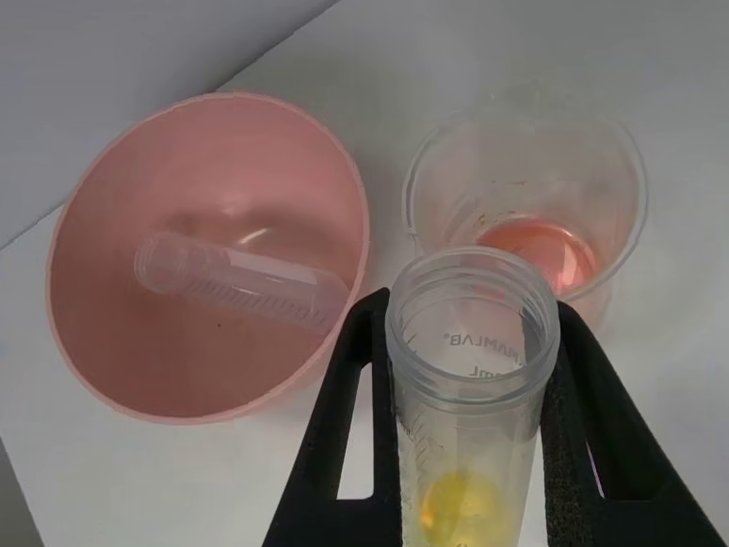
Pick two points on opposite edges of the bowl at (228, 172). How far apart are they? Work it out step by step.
Real span ≈ 14.9 cm
Edge pixels: (131, 414), (285, 103)
Span in the image = √((285 − 131)² + (414 − 103)²) = 347 px
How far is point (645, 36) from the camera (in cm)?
32.2
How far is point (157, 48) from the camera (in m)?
0.329
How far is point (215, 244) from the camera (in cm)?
30.0
